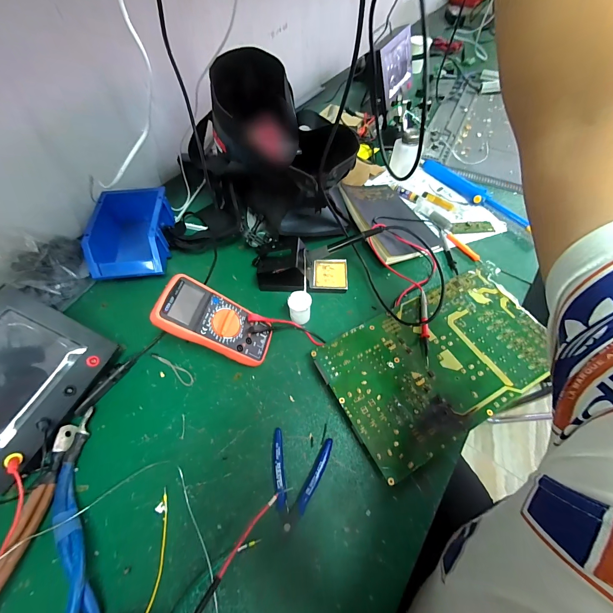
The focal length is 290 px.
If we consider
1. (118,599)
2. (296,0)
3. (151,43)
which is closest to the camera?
(118,599)

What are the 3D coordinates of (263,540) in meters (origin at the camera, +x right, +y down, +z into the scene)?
(-0.051, 0.277, 0.341)

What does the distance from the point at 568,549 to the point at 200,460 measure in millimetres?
376

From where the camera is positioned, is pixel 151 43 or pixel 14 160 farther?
pixel 151 43

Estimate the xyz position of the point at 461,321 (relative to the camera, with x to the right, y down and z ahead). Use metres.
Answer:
(0.247, 0.024, 0.458)

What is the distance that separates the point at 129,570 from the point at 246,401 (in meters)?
0.22

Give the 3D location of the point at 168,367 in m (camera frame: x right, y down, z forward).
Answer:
(-0.218, 0.097, 0.456)

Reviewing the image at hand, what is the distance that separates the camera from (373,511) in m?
0.36

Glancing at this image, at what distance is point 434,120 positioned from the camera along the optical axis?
2.810 feet

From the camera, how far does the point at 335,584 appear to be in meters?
0.32

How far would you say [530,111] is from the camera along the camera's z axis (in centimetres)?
22.0

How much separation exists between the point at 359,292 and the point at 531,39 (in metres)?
0.37

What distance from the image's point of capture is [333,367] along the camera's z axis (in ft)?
1.38

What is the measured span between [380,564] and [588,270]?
367 mm

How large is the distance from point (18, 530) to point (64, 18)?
0.71m

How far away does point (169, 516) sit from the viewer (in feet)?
1.17

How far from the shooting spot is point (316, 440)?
1.309ft

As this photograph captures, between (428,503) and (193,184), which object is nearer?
(428,503)

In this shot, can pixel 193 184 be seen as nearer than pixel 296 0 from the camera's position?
Yes

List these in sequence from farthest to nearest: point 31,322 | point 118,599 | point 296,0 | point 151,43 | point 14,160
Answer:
point 296,0, point 151,43, point 14,160, point 31,322, point 118,599

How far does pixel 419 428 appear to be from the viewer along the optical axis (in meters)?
0.37

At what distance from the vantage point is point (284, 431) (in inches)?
15.92

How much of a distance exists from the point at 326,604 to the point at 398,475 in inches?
6.10
